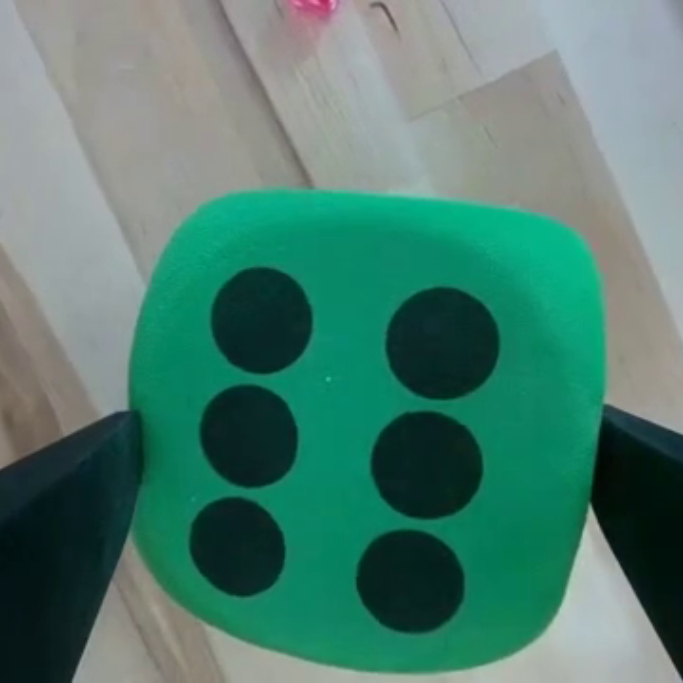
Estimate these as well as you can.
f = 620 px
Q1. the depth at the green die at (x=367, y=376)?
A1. 3.9 inches.

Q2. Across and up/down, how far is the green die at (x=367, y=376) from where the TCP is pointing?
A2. Left by 0.1 inches and up by 0.6 inches.

